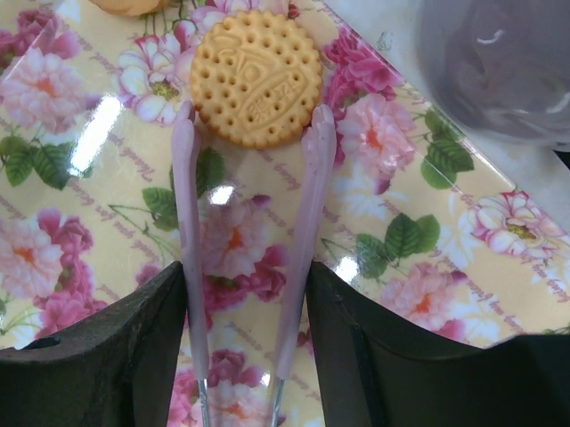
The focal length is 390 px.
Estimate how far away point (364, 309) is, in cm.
9.5
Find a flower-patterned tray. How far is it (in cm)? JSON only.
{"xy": [28, 215], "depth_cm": 15.0}
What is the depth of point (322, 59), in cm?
14.5
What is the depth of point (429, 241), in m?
0.153
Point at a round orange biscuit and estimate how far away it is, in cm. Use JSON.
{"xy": [256, 61], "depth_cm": 14.1}
